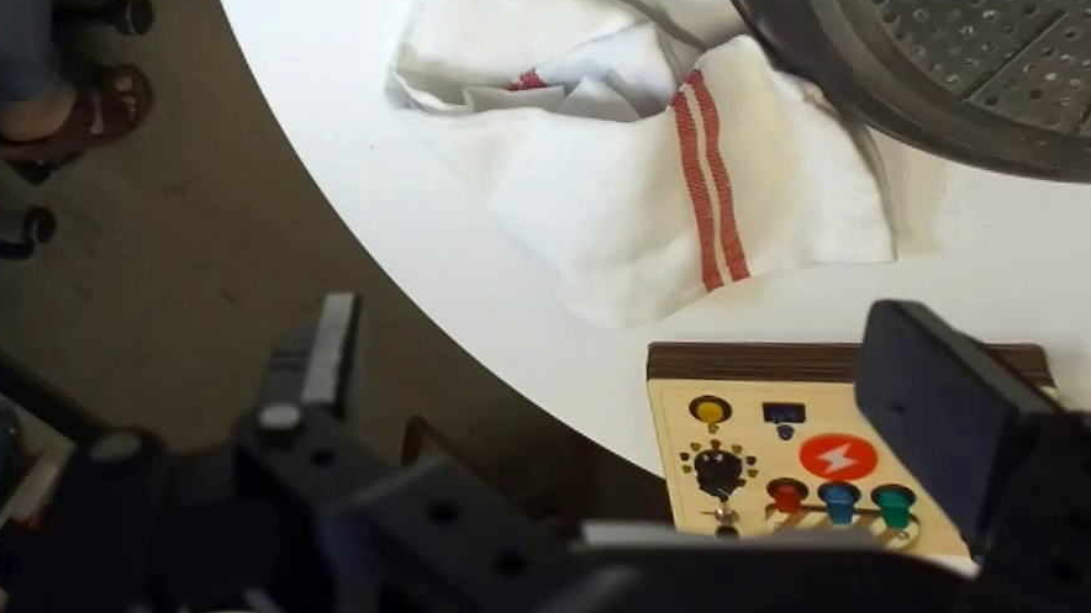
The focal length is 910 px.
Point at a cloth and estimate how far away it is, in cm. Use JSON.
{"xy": [660, 159], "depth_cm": 39.1}
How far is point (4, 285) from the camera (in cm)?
218.5
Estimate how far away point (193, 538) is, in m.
0.108
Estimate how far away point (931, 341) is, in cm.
14.2
